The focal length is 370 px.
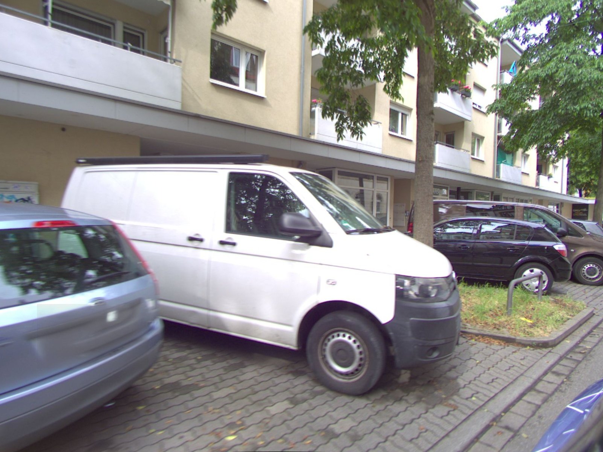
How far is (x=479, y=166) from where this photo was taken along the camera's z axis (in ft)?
73.7

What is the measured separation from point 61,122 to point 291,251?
270 inches

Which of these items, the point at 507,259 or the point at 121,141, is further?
the point at 121,141

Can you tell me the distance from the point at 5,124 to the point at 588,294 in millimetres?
11897

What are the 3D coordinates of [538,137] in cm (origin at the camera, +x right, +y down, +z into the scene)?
(1034, -373, 1705)

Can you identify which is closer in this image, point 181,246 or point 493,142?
point 181,246

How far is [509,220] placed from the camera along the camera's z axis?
7.88 meters

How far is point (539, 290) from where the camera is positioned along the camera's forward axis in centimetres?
666

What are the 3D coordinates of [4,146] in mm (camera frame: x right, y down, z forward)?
(-5793, -1489, 6925)

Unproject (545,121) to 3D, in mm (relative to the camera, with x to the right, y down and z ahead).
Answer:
(9415, -3929, 15125)

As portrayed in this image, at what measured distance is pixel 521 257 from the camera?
7.59 meters

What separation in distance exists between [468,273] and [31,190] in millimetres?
8865

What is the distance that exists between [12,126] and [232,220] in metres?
6.29

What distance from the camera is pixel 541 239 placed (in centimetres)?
765

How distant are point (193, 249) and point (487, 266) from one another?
6357 mm

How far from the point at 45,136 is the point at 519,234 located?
33.2ft

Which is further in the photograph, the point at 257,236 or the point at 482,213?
the point at 482,213

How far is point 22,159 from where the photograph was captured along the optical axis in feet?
23.4

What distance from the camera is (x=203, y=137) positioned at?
351 inches

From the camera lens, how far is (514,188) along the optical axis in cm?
2338

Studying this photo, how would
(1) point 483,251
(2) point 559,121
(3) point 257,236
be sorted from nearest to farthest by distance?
(3) point 257,236
(1) point 483,251
(2) point 559,121

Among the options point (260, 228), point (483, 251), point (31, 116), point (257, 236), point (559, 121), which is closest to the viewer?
point (257, 236)

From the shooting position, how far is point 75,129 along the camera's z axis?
7781 mm
